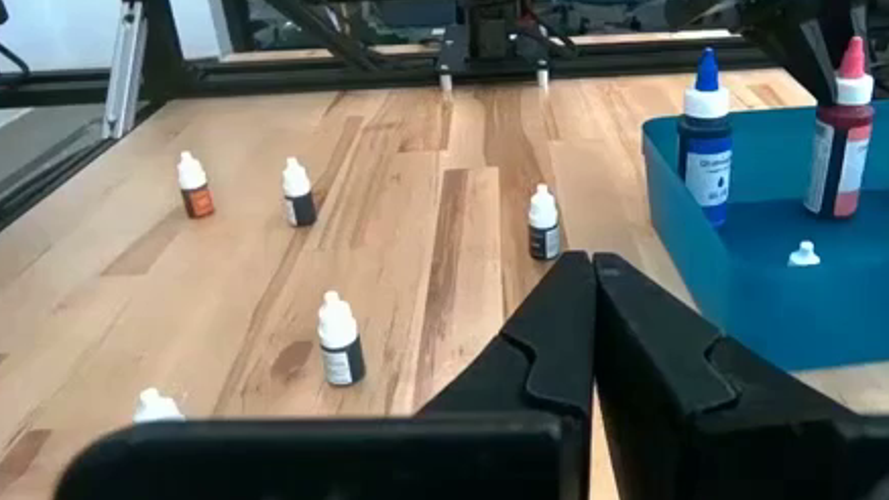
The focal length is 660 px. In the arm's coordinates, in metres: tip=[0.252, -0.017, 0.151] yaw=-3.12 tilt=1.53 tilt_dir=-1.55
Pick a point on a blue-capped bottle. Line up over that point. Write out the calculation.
Blue-capped bottle: pixel (704, 135)
Where the gripper would land: below the image
Gap right in the image ≈ 0.100 m
Gap up in the image ≈ 0.302 m
Image right, in the arm's axes = (cos(yaw), sin(yaw)) = (cos(-3.12), sin(-3.12)) = (-1.000, -0.022)
Image up, in the arm's axes = (-sin(yaw), cos(yaw)) = (0.022, -1.000)
Move = gap right × image right + gap up × image up = 0.100 × (-1.000, -0.022) + 0.302 × (0.022, -1.000) = (-0.093, -0.304) m
Goal = tip + move = (0.252, -0.017) + (-0.093, -0.304) = (0.159, -0.321) m
Length of the move = √((-0.093)² + (-0.304)²) = 0.318 m
Already lined up (within 0.02 m)? 0.318 ≥ 0.02, so no
